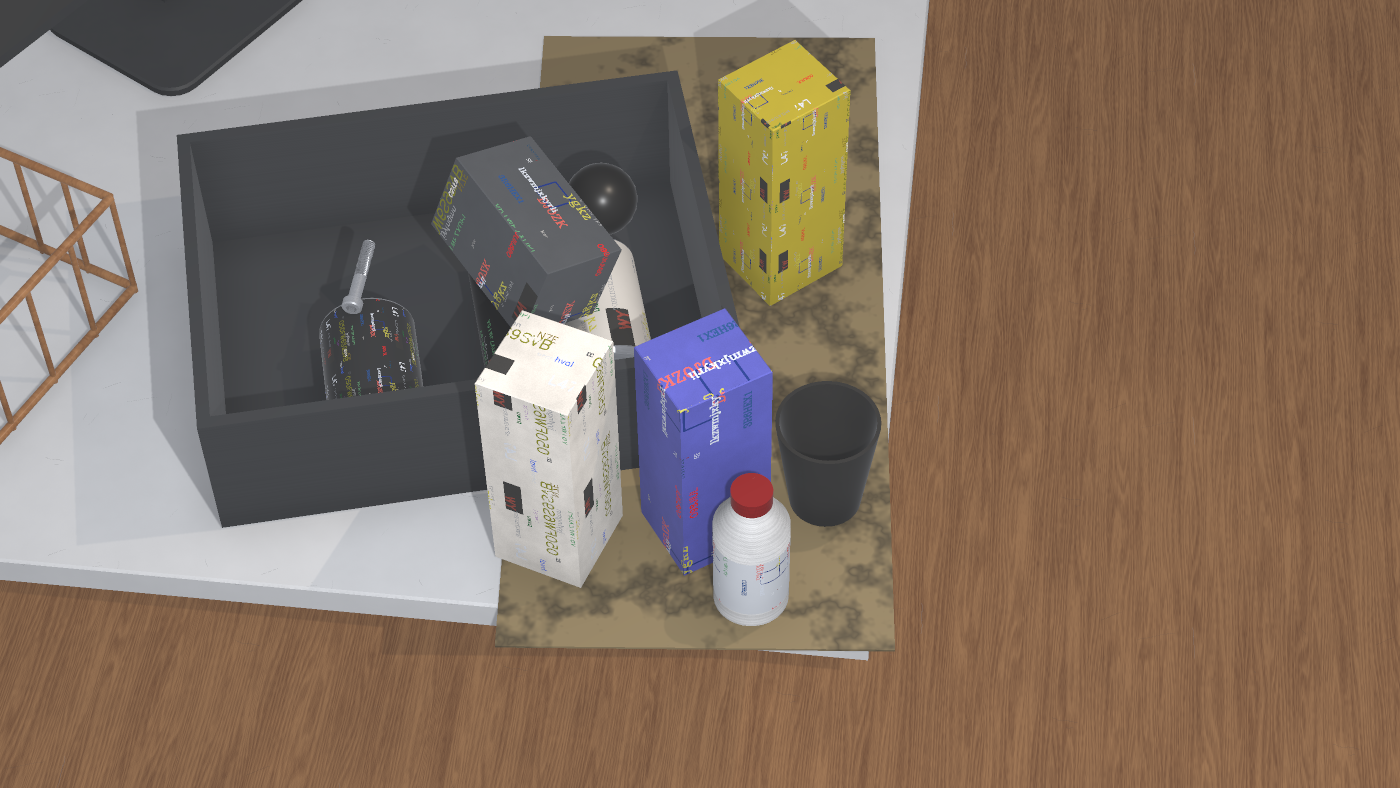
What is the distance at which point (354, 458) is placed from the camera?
6.418ft

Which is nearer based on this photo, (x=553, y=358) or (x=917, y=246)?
(x=553, y=358)

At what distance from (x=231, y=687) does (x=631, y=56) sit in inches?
36.58

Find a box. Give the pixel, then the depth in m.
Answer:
(782, 171), 2.013 m

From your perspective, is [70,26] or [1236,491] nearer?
[70,26]

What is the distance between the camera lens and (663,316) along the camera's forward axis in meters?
2.116

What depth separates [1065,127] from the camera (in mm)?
3371

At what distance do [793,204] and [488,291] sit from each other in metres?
0.248

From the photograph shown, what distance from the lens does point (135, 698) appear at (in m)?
2.844

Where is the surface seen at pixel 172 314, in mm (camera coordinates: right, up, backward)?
(-424, 64, -2130)

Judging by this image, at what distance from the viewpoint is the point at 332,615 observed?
114.53 inches

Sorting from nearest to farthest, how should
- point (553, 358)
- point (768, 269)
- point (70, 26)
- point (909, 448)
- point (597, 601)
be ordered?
1. point (553, 358)
2. point (597, 601)
3. point (768, 269)
4. point (70, 26)
5. point (909, 448)

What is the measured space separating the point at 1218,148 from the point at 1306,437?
46.6 centimetres

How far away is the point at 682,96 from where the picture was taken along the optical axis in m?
2.107

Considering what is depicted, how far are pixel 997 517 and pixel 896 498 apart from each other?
11.6 cm

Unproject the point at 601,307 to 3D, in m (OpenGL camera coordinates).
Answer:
(-0.076, 0.066, -2.036)

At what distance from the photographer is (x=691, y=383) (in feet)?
5.987

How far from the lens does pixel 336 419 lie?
191.8 cm
